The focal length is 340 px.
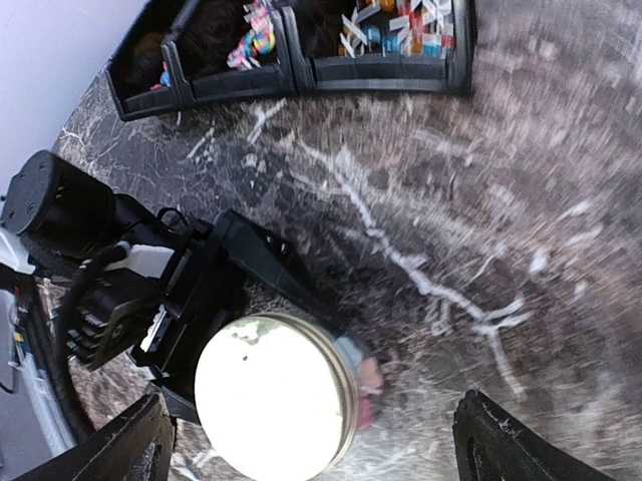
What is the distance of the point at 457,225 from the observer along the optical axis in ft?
0.637

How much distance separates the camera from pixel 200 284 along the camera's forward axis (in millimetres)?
179

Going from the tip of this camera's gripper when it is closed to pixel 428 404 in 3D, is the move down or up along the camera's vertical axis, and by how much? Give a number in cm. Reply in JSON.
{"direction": "down", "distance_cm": 4.2}

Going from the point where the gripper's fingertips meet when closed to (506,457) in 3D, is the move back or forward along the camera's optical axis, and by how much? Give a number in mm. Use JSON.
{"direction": "back", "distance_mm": 30}

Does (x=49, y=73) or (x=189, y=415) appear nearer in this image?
(x=189, y=415)

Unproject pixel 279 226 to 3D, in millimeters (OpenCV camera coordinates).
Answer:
(-23, -10, 246)

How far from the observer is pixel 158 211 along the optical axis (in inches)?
11.76

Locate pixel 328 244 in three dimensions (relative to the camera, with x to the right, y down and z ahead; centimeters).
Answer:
(1.1, 0.2, 22.7)

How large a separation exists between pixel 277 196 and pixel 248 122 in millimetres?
85

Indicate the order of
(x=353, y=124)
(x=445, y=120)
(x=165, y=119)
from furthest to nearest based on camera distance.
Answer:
(x=165, y=119) → (x=353, y=124) → (x=445, y=120)

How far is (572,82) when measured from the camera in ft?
0.583

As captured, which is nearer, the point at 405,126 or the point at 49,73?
the point at 405,126

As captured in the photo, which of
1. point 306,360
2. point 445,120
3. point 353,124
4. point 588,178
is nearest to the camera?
point 306,360

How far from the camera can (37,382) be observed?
35.0 centimetres

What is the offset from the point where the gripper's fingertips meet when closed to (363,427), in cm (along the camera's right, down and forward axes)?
(3.1, 6.0, 9.2)

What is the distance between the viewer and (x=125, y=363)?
28.1cm

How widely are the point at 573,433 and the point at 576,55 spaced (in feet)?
0.845

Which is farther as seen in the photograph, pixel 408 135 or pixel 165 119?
pixel 165 119

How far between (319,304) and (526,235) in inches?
4.99

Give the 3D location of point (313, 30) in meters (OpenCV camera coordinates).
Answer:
(0.001, -0.155, 0.220)

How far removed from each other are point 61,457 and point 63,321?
0.199 ft

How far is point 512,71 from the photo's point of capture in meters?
0.199

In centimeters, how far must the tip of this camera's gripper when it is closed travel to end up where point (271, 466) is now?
6.6

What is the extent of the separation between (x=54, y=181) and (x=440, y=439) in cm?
26.1

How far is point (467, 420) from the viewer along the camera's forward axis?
86mm

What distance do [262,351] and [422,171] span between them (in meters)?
0.148

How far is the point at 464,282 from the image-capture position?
18.5cm
